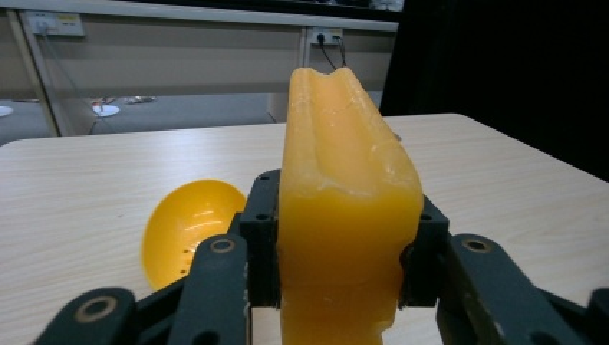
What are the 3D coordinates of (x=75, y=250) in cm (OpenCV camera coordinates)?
(-19.3, 6.6, 26.1)

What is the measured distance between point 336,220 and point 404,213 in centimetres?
1.5

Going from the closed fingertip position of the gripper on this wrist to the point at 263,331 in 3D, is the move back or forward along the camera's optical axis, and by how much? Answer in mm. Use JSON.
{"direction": "forward", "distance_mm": 108}

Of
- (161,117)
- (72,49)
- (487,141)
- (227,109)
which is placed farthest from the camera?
(227,109)

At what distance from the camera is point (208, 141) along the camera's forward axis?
463 millimetres

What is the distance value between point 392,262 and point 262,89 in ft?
5.275

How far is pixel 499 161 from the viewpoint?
52.7cm

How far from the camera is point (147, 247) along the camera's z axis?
24.1 centimetres

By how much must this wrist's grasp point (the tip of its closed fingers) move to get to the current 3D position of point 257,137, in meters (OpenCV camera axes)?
(-0.084, -0.064, 0.382)

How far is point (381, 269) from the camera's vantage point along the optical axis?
0.074 m

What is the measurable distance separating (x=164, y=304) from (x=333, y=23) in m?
1.629

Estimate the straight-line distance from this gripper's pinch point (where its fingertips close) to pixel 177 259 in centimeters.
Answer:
19.0

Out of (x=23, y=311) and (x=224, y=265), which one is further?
(x=23, y=311)

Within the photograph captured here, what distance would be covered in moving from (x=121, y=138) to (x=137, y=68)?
1.128 metres

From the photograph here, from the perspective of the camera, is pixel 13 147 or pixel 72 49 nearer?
pixel 13 147

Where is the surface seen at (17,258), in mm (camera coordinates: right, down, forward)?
(-230, 68, 249)

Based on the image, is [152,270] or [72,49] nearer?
[152,270]

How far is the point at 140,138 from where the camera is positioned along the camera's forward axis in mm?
447

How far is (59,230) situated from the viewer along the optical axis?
0.278 metres

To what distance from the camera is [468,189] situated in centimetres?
43.2

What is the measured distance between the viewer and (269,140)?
1.606 ft

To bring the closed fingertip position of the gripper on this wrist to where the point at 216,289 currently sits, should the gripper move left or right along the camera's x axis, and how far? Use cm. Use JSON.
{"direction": "left", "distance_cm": 2.6}

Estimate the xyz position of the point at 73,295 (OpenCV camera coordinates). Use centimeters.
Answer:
(-16.9, 9.0, 22.6)

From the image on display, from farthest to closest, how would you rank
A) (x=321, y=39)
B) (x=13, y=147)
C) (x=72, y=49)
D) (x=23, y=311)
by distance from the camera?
1. (x=321, y=39)
2. (x=72, y=49)
3. (x=13, y=147)
4. (x=23, y=311)

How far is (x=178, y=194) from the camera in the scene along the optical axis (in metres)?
0.273

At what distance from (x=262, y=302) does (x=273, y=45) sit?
5.108ft
